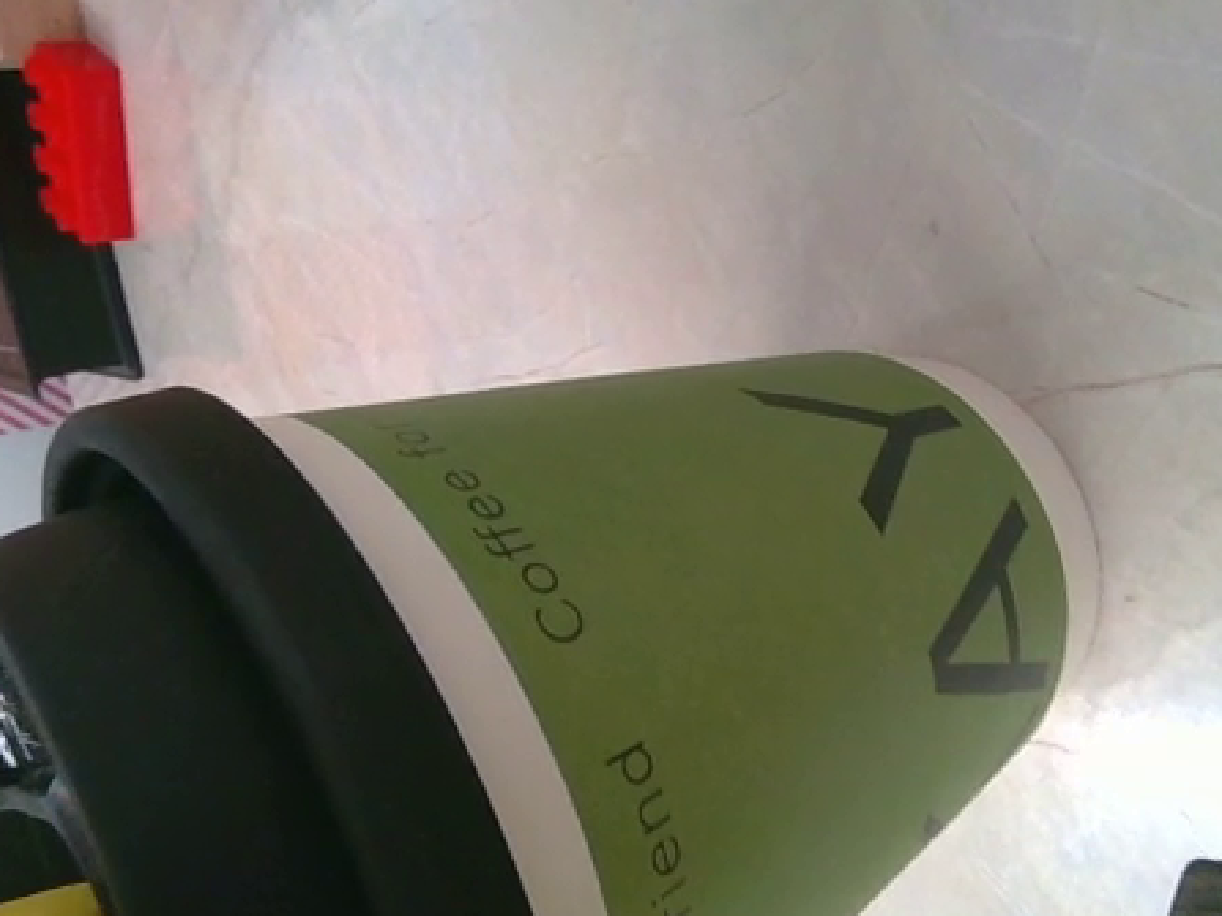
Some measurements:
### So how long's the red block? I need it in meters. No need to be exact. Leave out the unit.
0.07

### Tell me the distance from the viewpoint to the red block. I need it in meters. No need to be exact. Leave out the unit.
0.37

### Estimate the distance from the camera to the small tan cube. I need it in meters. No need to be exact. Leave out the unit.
0.38

